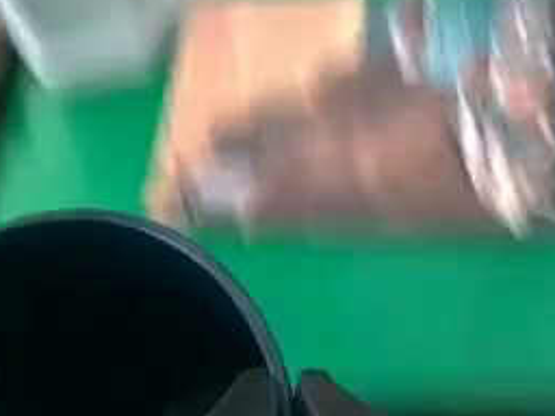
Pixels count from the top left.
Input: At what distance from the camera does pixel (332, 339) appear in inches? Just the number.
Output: 12.7
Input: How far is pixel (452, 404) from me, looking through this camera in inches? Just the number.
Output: 11.2
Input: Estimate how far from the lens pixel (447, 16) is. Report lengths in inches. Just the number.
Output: 15.6
